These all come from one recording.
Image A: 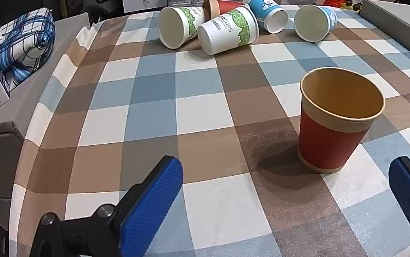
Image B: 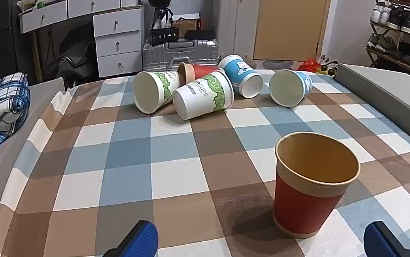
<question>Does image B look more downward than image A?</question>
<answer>no</answer>
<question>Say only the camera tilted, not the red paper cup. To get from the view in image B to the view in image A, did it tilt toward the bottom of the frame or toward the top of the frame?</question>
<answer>toward the bottom of the frame</answer>
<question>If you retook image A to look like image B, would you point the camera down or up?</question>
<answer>up</answer>
